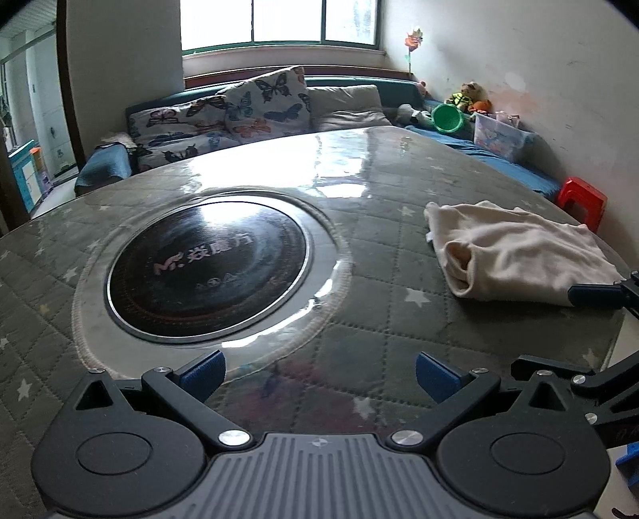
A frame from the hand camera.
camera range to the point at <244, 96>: 151.2 cm
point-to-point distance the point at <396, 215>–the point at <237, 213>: 19.9 cm
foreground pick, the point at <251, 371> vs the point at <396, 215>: the point at <251, 371>
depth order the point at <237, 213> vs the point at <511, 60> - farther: the point at <511, 60>
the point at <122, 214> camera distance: 36.1 cm
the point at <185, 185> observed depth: 42.1 cm
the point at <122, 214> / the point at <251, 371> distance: 33.7 cm
